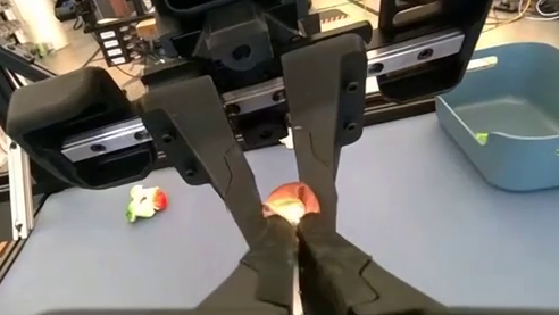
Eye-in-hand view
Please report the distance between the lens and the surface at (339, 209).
42.4 centimeters
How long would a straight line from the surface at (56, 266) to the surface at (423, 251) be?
40.9 centimeters
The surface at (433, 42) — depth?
15.1 centimeters
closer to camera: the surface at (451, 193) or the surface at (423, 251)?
The surface at (423, 251)
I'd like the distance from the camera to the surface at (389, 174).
46.1 centimeters
